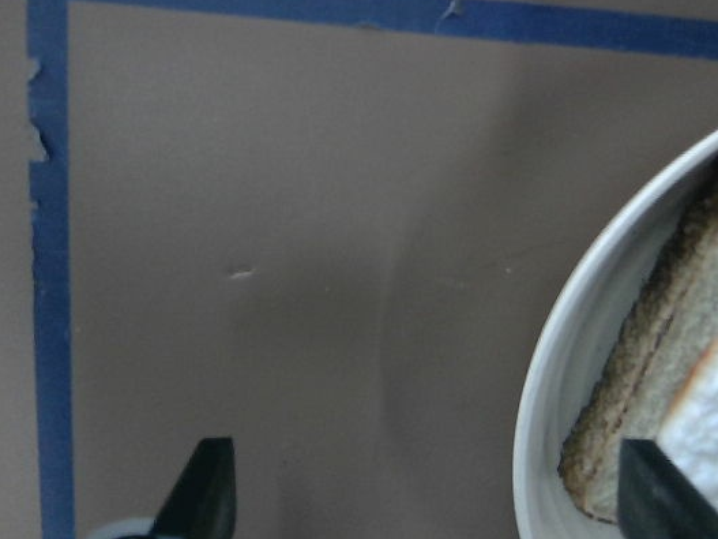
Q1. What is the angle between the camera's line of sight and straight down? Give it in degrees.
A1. 18 degrees.

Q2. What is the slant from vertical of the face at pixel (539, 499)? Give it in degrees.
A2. 43 degrees.

